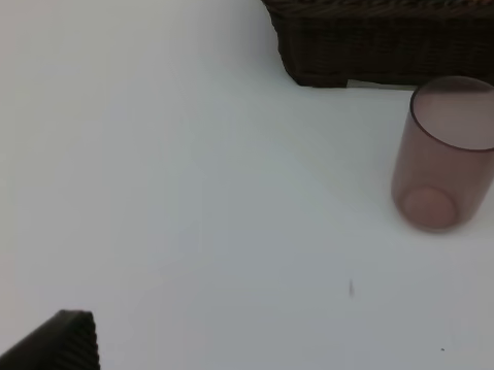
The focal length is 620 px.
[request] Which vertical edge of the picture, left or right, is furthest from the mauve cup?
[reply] Left
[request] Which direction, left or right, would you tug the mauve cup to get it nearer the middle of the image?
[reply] Left
